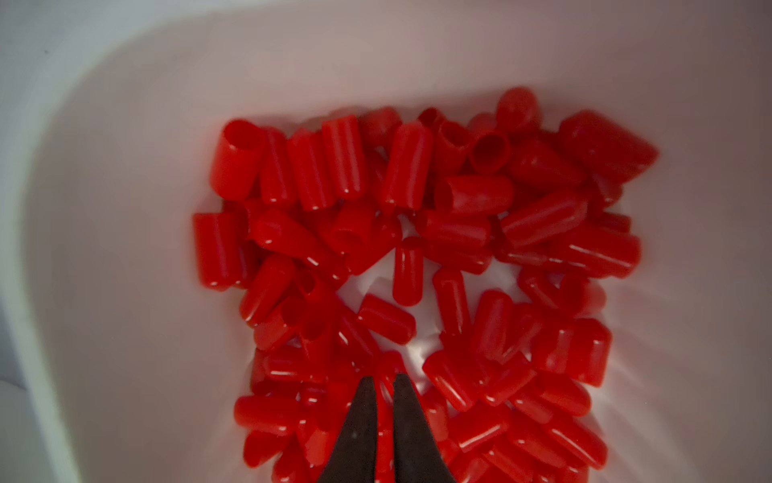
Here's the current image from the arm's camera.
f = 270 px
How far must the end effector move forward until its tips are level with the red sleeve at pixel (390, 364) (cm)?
Around 1.3 centimetres forward.
